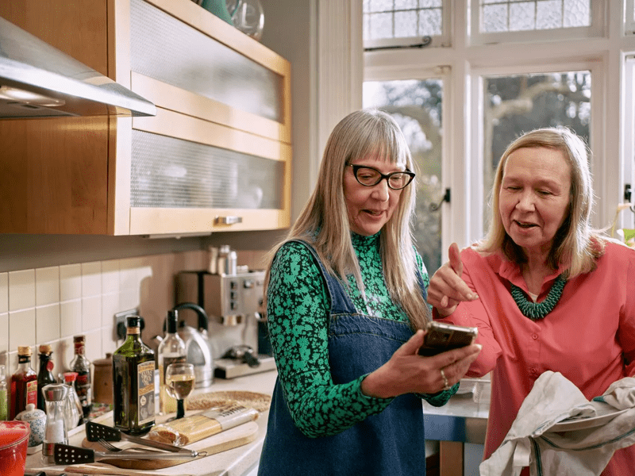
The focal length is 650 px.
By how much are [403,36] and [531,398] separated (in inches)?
80.4

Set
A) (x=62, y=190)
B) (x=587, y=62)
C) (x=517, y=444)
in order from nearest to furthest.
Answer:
(x=517, y=444) < (x=62, y=190) < (x=587, y=62)

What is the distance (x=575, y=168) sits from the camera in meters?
1.42

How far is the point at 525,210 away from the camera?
4.57 ft

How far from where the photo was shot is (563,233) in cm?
145

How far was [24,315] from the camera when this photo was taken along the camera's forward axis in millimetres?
1848

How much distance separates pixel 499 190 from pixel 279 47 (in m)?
1.66

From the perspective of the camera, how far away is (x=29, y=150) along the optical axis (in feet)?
5.61

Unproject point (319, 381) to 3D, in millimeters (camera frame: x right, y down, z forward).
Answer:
(3, 233, 1061)

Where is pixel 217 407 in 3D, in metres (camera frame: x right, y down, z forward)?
(-0.31, 0.53, 2.03)

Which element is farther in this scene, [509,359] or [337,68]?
[337,68]

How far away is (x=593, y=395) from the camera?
1382 mm

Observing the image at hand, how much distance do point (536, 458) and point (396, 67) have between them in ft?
6.67

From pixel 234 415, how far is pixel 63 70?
3.55 feet

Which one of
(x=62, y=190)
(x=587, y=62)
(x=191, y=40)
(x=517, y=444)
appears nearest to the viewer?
(x=517, y=444)

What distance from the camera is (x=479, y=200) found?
114 inches

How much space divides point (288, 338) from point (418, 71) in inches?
83.8

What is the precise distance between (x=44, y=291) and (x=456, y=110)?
1.84m

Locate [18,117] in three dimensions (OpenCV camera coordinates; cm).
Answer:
(-68, -28, 150)

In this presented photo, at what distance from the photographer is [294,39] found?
9.44ft

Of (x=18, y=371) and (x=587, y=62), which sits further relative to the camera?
(x=587, y=62)

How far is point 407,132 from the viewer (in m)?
2.97

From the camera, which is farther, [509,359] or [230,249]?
[230,249]
